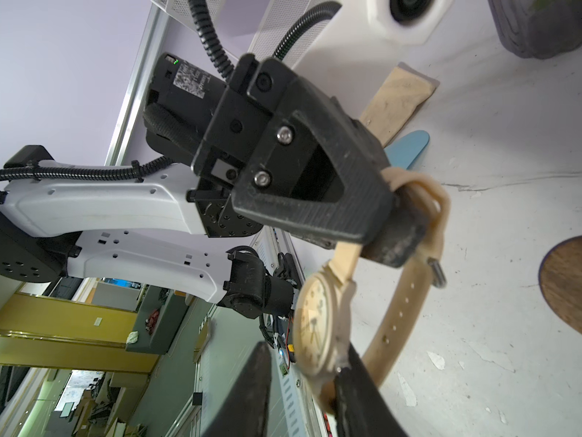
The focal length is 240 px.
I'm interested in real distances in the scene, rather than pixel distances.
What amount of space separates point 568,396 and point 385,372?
18.5 cm

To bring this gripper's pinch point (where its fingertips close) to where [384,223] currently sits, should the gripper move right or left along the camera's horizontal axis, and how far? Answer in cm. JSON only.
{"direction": "right", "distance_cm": 2.3}

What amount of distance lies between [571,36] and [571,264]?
0.726 feet

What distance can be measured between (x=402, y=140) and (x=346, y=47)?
27.7 centimetres

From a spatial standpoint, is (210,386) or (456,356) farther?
(210,386)

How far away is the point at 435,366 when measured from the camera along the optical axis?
23.8 centimetres

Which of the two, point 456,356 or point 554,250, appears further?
point 456,356

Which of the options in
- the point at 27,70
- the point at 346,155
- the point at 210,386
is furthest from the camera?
the point at 210,386

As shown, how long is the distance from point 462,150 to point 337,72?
23.6 cm

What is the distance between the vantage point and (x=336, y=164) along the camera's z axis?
0.08 m

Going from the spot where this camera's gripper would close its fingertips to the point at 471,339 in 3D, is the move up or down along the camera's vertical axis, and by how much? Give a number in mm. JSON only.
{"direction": "down", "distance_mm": 55}

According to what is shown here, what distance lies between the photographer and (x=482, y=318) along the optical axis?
0.715 feet

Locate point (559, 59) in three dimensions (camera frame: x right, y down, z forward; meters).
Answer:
(0.264, -0.145, 0.227)

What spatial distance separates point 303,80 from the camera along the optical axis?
0.11 m

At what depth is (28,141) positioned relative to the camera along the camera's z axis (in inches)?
20.78

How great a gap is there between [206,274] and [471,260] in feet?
1.11

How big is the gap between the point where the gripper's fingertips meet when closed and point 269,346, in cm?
45.4

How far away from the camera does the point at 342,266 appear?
78 millimetres

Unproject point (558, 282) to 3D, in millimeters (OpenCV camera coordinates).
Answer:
(145, 32, 128)

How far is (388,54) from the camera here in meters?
0.12

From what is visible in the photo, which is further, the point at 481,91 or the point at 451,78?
the point at 451,78

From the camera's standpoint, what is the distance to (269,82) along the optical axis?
0.374ft

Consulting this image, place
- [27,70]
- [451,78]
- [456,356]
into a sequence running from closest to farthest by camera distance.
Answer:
1. [456,356]
2. [451,78]
3. [27,70]

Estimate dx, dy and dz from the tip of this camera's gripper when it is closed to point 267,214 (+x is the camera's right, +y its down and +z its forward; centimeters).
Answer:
(-1.3, -5.0, 0.3)

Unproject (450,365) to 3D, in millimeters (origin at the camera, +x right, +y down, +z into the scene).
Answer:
(151, 129, 228)

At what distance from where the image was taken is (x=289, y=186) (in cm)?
11.4

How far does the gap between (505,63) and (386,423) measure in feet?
1.24
